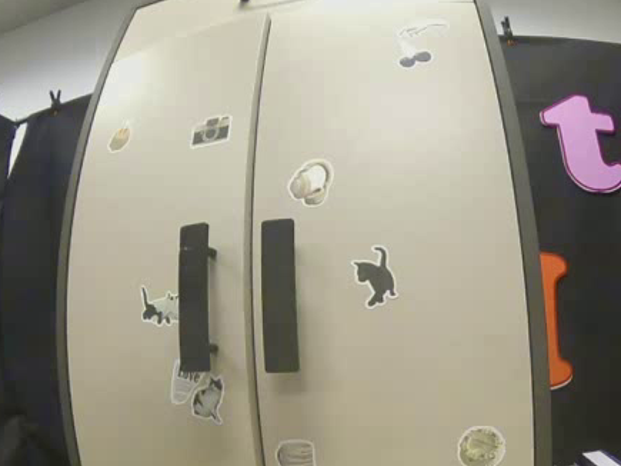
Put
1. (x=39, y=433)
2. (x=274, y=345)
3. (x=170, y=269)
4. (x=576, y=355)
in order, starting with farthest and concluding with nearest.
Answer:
1. (x=39, y=433)
2. (x=576, y=355)
3. (x=170, y=269)
4. (x=274, y=345)

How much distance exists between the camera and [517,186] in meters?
0.421

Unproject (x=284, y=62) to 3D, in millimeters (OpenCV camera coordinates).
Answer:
(-40, -242, 533)

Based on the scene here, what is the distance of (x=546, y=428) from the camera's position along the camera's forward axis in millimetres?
336

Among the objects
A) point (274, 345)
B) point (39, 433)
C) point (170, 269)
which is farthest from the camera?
point (39, 433)

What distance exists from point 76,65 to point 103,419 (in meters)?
1.563

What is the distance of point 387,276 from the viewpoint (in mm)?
414

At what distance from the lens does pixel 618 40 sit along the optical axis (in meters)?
1.273

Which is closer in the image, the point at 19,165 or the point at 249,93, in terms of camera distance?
the point at 249,93

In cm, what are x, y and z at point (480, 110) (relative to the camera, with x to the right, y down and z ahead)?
(17.6, -15.7, 45.6)

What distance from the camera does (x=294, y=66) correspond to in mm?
527

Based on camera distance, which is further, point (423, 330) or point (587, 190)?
point (587, 190)

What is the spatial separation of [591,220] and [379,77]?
2.143 ft

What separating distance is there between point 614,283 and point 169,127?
88.6 centimetres

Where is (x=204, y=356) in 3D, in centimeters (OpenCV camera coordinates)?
(-9.9, 12.2, 39.1)

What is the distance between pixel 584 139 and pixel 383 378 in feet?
2.868

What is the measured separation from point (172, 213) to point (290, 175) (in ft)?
0.458

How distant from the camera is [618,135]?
896 mm

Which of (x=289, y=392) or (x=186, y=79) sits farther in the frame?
(x=186, y=79)

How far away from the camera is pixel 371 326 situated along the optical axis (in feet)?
1.318

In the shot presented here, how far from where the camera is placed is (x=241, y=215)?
0.469 m

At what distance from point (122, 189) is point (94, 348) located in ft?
0.692

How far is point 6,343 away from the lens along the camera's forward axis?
1.097 meters
